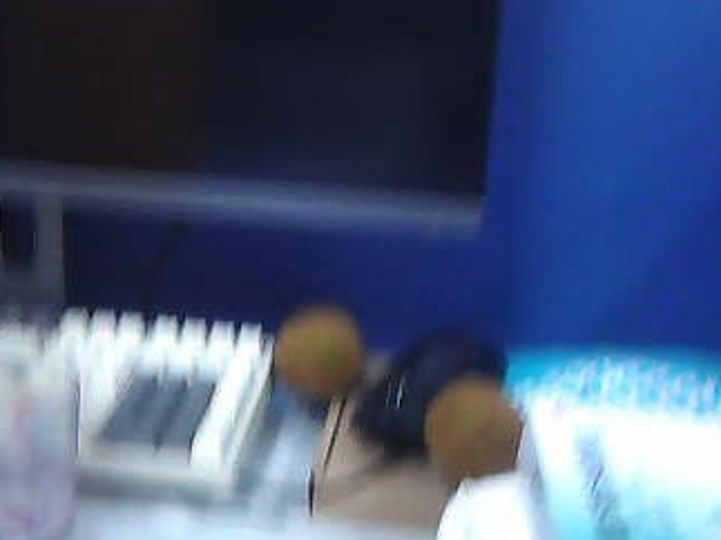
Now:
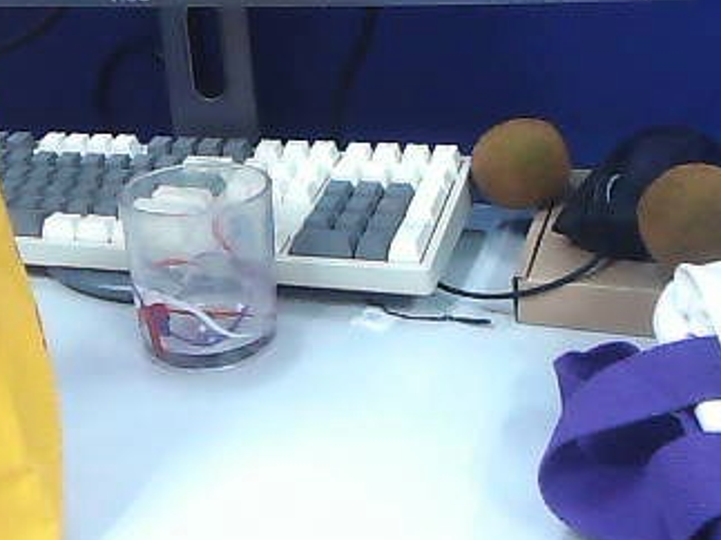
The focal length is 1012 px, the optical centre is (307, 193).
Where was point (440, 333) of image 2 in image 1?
[239, 528]
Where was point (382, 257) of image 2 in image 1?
[185, 454]
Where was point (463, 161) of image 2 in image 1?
[266, 350]
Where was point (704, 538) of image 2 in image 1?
out of view
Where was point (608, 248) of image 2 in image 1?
[397, 448]
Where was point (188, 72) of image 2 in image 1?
out of view
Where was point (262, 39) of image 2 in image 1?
[75, 211]
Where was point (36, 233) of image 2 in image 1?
out of view
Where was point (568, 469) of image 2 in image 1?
out of view
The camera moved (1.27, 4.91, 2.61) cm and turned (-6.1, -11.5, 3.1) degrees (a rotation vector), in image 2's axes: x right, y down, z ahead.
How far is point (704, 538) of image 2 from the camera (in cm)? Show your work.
Match in image 1: out of view, so can't triangulate
Depth by eye: about 32.7 cm
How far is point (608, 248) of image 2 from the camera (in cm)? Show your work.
Match in image 1: (397, 448)
Lens distortion: small
Corrected for the turn = (397, 448) rotated by (6.1, 11.5, -3.1) degrees = (616, 333)
Disparity in y = 333 - 248 = 85 px
Pixels from centre = 333 - 193 = 140 px
Depth = (focal length * move down - pixels from centre * move ahead) / disparity = (1012 * 4.91 - 140 * 2.61) / 85 = (4968.92 - 365.4) / 85 = 4603.52 / 85 = 54.2 cm
